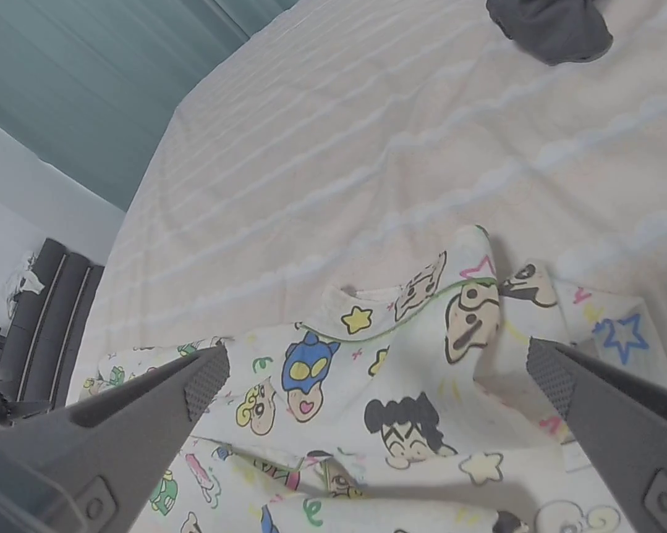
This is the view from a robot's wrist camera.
Report the depth value at the spot at pixel (x=206, y=25). [cm] No need to be exact. Seen from the camera, the spot at pixel (x=206, y=25) lies at a depth of 117 cm.
Measured from the camera, is the spot at pixel (x=133, y=152) farther than the spot at pixel (x=256, y=478)? True or false? True
Say the depth of the spot at pixel (x=563, y=352). [cm] No need to be exact. The spot at pixel (x=563, y=352) appears at a camera distance of 8 cm.
